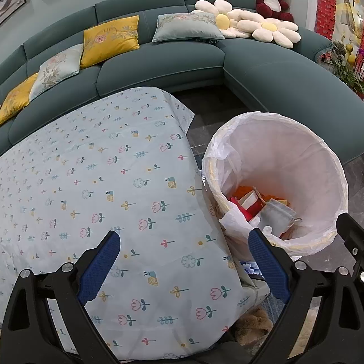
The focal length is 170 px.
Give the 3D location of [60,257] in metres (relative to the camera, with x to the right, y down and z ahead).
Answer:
(-0.187, 0.116, 0.198)

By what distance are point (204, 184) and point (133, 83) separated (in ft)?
2.43

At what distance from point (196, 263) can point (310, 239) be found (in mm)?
157

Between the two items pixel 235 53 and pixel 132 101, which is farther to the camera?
pixel 235 53

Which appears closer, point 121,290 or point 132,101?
point 121,290

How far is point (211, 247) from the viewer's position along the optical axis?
0.19m

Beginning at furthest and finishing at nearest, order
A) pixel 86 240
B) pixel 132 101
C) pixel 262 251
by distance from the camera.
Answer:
1. pixel 132 101
2. pixel 86 240
3. pixel 262 251

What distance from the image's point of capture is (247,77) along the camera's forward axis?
1.986 ft

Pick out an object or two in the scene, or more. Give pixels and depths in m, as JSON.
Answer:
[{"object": "flowered tablecloth", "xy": [84, 182], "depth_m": 0.267}, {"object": "white liner", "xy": [280, 156], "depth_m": 0.336}]

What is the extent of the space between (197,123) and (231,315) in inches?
37.48

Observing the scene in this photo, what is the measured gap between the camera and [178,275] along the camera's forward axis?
0.18 metres

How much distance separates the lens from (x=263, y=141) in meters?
0.32

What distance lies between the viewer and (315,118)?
393 millimetres

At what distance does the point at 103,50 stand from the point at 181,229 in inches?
44.08

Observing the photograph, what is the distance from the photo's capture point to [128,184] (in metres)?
0.26

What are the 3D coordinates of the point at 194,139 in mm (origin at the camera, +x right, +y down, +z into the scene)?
(65, -226, 898)

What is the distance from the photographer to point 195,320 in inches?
5.90

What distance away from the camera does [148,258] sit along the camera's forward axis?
0.20m
